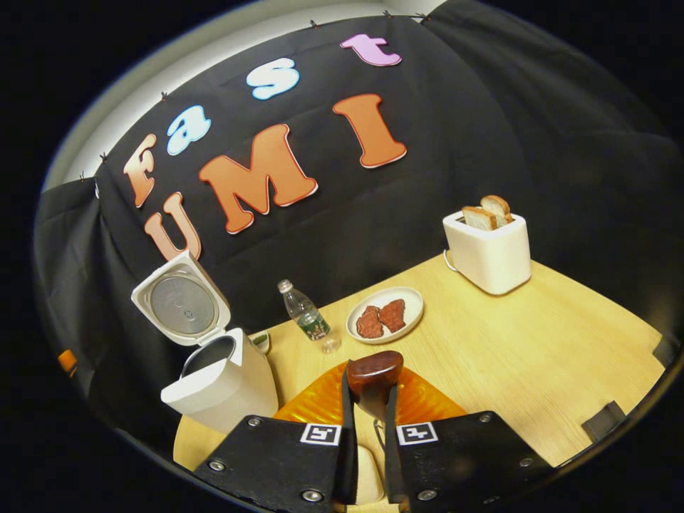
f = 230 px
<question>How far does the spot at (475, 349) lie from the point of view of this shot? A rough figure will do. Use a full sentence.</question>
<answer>The scene depth at the spot at (475, 349) is 32 centimetres.</answer>
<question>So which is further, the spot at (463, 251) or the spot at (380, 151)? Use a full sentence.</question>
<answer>Of the spot at (463, 251) and the spot at (380, 151), the more remote from the camera is the spot at (380, 151).</answer>
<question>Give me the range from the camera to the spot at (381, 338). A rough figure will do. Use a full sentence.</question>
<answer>From the lens, the spot at (381, 338) is about 46 centimetres away.</answer>
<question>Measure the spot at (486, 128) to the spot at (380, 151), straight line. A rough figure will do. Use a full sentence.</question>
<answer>The spot at (380, 151) lies at a distance from the spot at (486, 128) of about 43 centimetres.</answer>
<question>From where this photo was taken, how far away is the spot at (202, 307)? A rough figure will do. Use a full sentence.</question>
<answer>The spot at (202, 307) has a depth from the camera of 51 centimetres.</answer>
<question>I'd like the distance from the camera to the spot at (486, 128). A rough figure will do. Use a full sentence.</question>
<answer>The distance from the camera to the spot at (486, 128) is 60 centimetres.</answer>
